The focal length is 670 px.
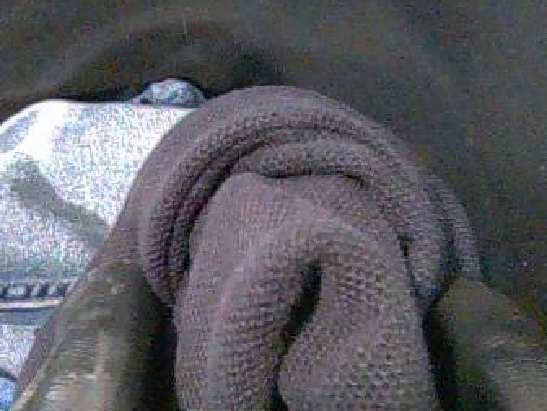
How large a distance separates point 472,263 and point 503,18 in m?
0.039

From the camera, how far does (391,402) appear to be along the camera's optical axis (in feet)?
0.208

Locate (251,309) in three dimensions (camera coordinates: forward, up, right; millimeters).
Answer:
(67, -10, -2)

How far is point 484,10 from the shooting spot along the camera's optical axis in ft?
0.350

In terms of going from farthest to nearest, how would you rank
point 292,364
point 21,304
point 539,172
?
1. point 21,304
2. point 539,172
3. point 292,364

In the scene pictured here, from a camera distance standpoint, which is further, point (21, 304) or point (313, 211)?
point (21, 304)

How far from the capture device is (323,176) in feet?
0.277

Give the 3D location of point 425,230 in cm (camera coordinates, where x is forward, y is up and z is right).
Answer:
(8.3, -0.3, 1.8)

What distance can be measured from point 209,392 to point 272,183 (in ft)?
0.090

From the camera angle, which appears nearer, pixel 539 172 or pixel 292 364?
pixel 292 364

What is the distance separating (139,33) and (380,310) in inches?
6.82

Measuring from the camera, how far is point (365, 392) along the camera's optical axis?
0.063 m

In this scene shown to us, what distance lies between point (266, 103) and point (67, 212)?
153mm

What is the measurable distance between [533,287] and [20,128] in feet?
0.628

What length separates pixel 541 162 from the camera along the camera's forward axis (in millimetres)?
102

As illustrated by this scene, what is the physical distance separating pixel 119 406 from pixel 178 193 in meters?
0.030

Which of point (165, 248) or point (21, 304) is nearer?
point (165, 248)

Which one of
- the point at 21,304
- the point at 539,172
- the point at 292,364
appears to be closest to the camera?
the point at 292,364

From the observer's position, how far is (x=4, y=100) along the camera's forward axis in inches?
9.54

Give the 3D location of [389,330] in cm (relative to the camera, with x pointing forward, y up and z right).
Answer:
(6.6, -1.2, 1.1)

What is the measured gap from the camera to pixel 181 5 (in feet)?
0.674

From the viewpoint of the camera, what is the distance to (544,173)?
0.332 feet

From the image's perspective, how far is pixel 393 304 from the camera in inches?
2.67
